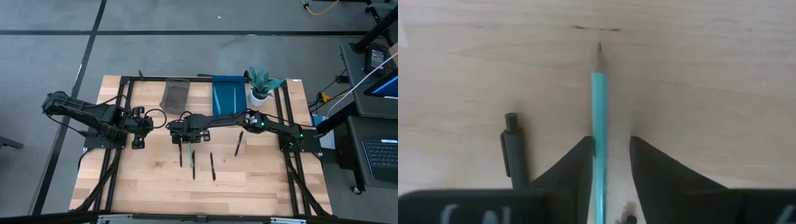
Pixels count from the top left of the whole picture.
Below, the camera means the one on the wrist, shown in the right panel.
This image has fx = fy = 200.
Input: Measure the sideways offset of the teal pencil at column 598, row 105 from the jaws. Tell me briefly.
Output: Just about 9 millimetres left.
Input: Please say if the black pen at column 513, row 152 is on the left or right of the tool. Tell me briefly.
Output: Confirmed: left.
Input: How far from the camera would you say the teal pencil at column 598, row 105 is? Tell me briefly.
Output: That's 101 millimetres.
